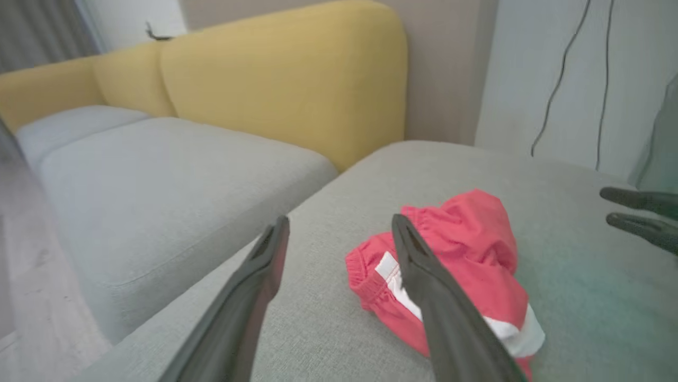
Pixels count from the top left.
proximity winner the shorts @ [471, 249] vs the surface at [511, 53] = shorts @ [471, 249]
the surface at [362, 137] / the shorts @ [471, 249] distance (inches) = 22.9
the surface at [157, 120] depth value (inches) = 44.8
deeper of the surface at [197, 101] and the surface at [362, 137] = surface at [197, 101]
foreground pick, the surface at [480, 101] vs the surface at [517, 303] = surface at [517, 303]
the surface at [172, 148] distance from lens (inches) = 30.3
